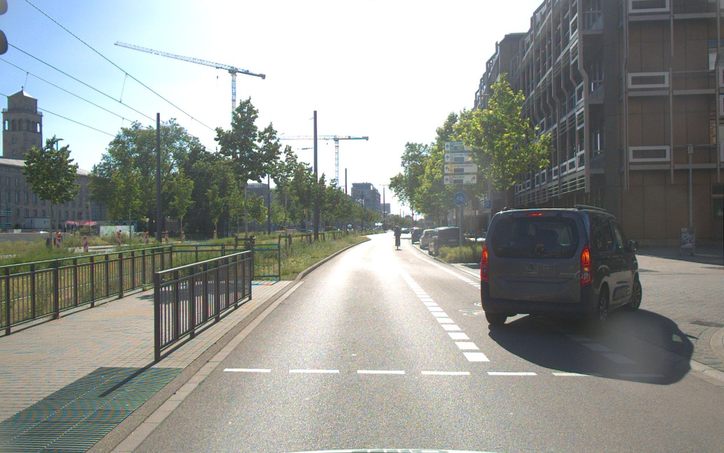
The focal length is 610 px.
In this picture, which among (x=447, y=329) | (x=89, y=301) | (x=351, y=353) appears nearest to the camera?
(x=351, y=353)

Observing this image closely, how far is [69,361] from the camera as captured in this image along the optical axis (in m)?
6.68

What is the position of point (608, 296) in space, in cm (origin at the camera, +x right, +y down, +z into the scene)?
(362, 106, 916)

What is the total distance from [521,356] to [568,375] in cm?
97

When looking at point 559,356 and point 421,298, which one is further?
point 421,298

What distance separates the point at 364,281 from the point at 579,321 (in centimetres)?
878

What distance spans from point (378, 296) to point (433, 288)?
235 centimetres

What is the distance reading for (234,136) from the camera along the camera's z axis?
18.9 metres

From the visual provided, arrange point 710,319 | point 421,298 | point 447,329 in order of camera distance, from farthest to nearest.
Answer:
point 421,298
point 710,319
point 447,329

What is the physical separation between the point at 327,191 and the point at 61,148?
24165 mm

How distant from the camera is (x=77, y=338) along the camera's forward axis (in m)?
8.18

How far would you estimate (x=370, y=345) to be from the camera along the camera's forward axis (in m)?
7.76

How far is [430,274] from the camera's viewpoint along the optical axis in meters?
19.8

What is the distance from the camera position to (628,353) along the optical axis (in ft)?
24.6

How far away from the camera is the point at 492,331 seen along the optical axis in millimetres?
8922

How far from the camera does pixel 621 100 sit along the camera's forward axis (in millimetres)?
35861

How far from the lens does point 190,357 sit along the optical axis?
274 inches

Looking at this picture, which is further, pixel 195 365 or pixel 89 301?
pixel 89 301

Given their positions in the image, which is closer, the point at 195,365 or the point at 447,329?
the point at 195,365

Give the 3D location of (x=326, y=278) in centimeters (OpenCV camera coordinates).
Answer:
(-119, 154, 1771)

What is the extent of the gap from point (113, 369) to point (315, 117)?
1587 inches

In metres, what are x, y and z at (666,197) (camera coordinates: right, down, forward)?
(17.49, -1.39, 35.62)

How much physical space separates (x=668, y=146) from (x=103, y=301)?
105 ft
